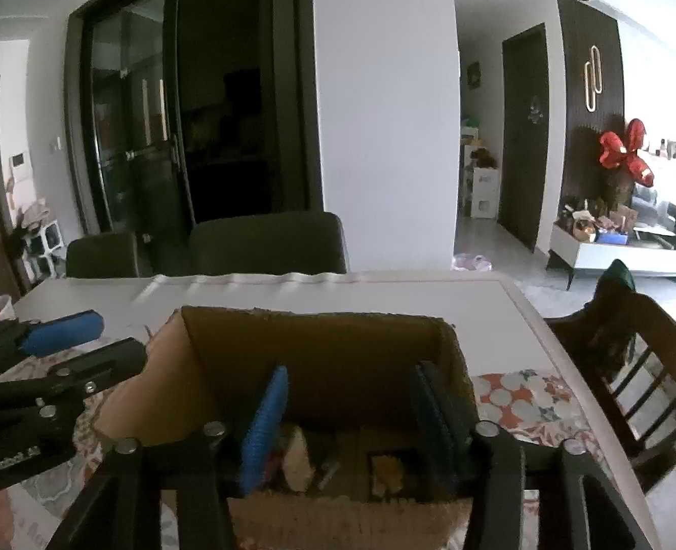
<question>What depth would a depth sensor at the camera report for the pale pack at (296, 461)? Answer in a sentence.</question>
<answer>That's 235 mm.</answer>
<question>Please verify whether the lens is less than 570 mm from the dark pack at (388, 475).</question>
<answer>yes</answer>
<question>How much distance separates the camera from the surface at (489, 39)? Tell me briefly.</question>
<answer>Somewhere near 2536 mm.</answer>
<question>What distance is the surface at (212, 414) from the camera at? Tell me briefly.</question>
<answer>Maybe 294 mm.</answer>
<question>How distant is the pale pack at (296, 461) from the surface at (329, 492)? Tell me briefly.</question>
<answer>Around 45 mm.</answer>
